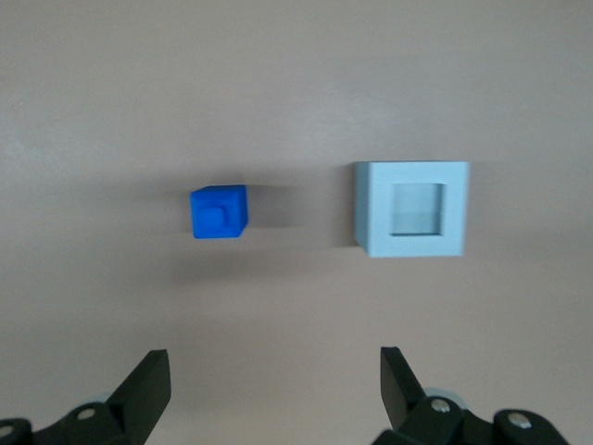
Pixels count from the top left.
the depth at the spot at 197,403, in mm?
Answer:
453 millimetres, roughly.
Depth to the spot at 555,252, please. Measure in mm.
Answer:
That's 429 millimetres.
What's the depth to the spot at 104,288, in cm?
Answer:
Close to 42.3 centimetres.
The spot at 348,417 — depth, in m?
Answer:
It's about 0.462 metres away.
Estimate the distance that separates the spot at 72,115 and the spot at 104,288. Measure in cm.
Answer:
It's about 20.0 centimetres.
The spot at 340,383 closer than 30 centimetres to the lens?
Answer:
No.
